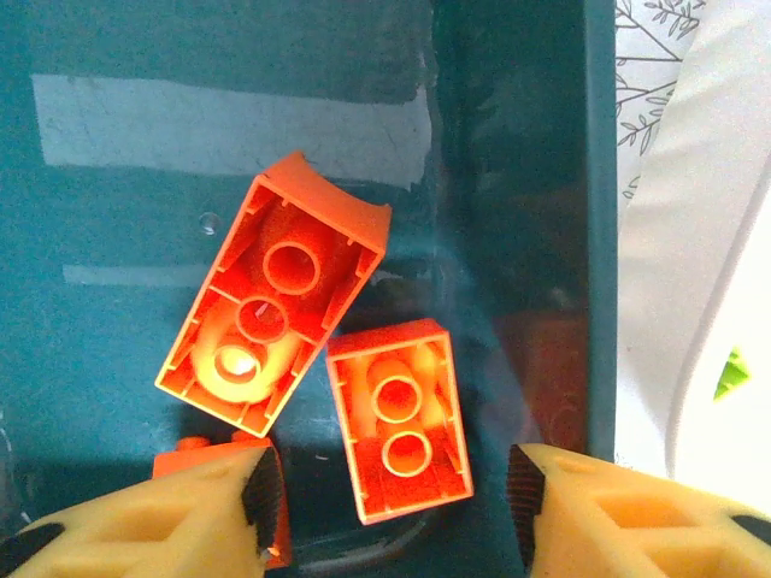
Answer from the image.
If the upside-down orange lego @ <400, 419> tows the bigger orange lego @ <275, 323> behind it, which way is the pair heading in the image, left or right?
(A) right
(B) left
A

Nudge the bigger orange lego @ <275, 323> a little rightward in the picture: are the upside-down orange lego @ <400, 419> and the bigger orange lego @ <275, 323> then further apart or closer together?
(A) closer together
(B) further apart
A

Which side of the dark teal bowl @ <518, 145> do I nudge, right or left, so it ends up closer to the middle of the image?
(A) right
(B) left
A

